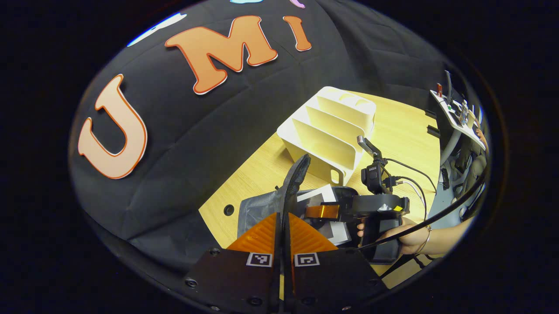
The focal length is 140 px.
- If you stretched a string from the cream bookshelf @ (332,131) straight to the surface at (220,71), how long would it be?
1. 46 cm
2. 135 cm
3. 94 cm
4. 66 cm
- 1. 46 cm
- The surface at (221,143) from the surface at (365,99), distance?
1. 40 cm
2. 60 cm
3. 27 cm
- 2. 60 cm
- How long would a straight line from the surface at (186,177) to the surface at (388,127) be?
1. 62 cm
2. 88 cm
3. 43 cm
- 2. 88 cm
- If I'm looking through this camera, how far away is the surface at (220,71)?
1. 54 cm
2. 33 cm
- 2. 33 cm
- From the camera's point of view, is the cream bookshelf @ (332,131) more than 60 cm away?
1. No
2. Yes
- 1. No
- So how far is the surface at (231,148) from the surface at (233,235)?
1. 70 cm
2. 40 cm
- 2. 40 cm
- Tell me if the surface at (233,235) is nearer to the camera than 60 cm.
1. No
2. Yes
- 2. Yes
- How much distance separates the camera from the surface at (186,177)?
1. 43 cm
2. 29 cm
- 1. 43 cm
